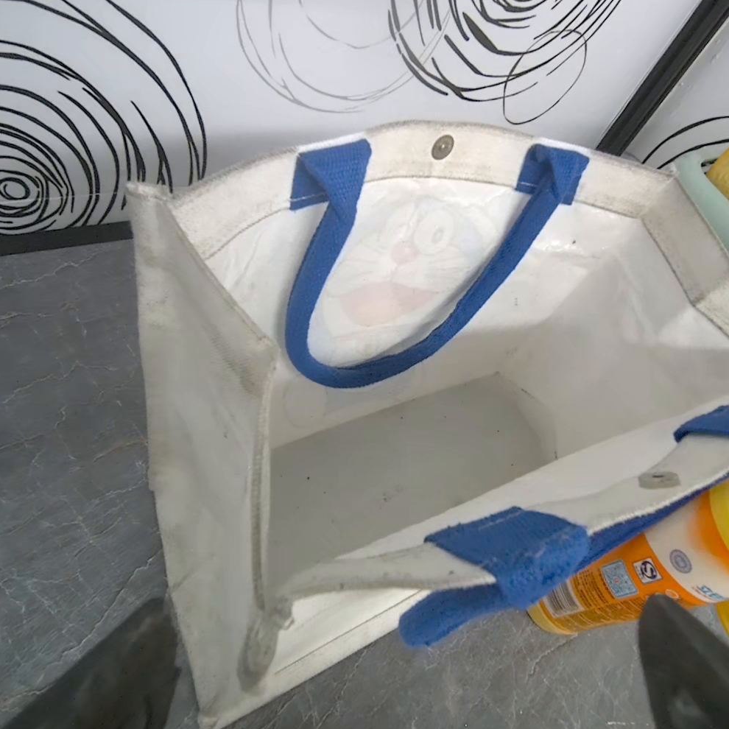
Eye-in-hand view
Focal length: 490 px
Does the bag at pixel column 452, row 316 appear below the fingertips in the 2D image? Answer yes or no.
No.
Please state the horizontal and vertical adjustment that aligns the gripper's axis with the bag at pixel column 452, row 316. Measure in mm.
Right: 34 mm, down: 65 mm.
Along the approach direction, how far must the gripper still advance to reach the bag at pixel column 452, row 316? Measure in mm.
271 mm.
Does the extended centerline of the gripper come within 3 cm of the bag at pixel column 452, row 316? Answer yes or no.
No.
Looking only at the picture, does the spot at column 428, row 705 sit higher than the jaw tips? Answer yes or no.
No.
